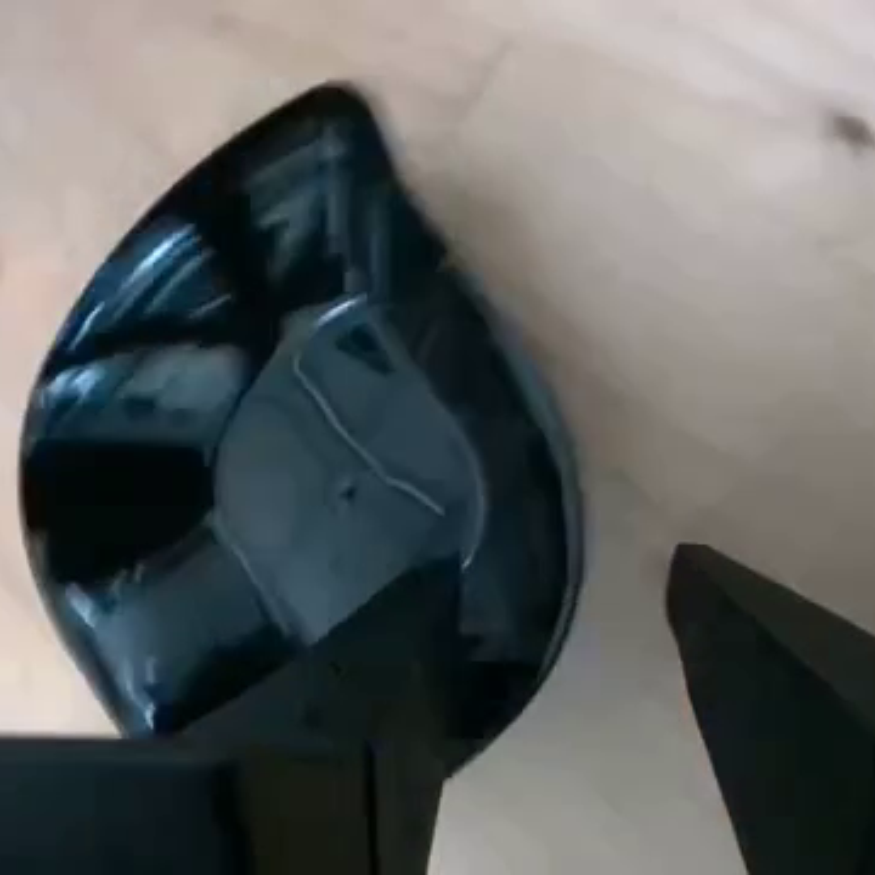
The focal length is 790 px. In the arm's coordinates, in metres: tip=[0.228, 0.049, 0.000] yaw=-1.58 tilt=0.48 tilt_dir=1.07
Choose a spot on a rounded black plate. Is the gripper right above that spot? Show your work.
Rounded black plate: at (290, 416)
Going straight down, the gripper lands at: (563, 576)
Offset right in the picture: about -0.039 m
Offset up in the picture: about 0.022 m
Picture right, in the arm's axes = (cos(yaw), sin(yaw)) = (cos(-1.58), sin(-1.58)) = (-0.009, -1.000)
Picture up, in the arm's axes = (-sin(yaw), cos(yaw)) = (1.000, -0.009)
Move = offset right * picture right + offset up * picture up = -0.039 * (-0.009, -1.000) + 0.022 * (1.000, -0.009) = (0.022, 0.039) m
New position = tip + move = (0.228, 0.049) + (0.022, 0.039) = (0.250, 0.088) m
Length of the move = sqrt(0.022^2 + 0.039^2) = 0.045 m
Lined up (within 0.02 m)? 0.045 >= 0.02, so no
